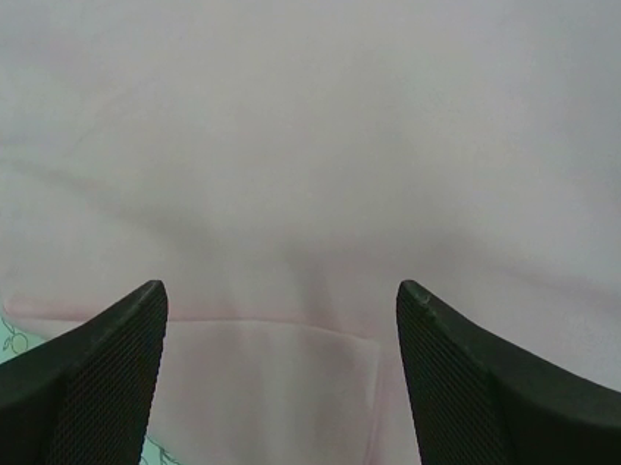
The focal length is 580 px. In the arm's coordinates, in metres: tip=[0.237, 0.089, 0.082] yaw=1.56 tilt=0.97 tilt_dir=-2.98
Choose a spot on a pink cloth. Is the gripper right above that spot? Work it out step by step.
Pink cloth: pixel (279, 90)
Going straight down, the gripper lands at: (328, 284)
Offset right in the picture ≈ -0.019 m
Offset up in the picture ≈ 0.076 m
Picture right, in the arm's axes = (cos(yaw), sin(yaw)) = (cos(1.56), sin(1.56)) = (0.011, 1.000)
Picture up, in the arm's axes = (-sin(yaw), cos(yaw)) = (-1.000, 0.011)
Move = offset right × picture right + offset up × picture up = -0.019 × (0.011, 1.000) + 0.076 × (-1.000, 0.011) = (-0.076, -0.018) m
Goal = tip + move = (0.237, 0.089) + (-0.076, -0.018) = (0.161, 0.071) m
Distance to move = √((-0.076)² + (-0.018)²) = 0.078 m
Lined up (within 0.02 m)? 0.078 ≥ 0.02, so no
